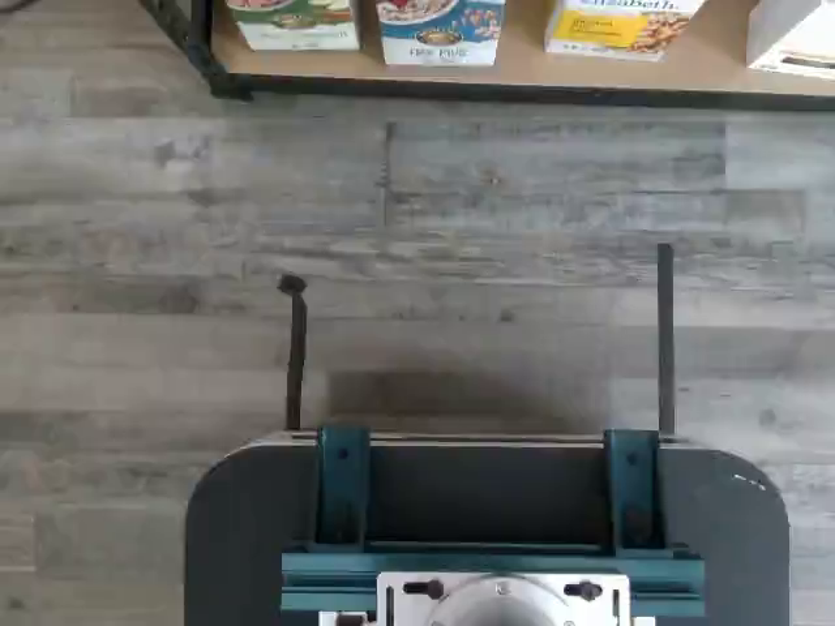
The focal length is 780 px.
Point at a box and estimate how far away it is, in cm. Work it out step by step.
Position in the image: (440, 29)
Edge pixels: (380, 33), (500, 33)
Size in the image = 500 − 380 = 120 px
Real size ≈ 12.5 cm
Distance = focal length × real size / size in the image = 780 × 12.5 / 120 = 81.2 cm
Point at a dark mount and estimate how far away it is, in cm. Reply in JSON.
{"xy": [489, 523], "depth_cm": 66.3}
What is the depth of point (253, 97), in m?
1.002
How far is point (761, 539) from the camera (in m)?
0.668
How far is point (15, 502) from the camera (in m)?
1.004
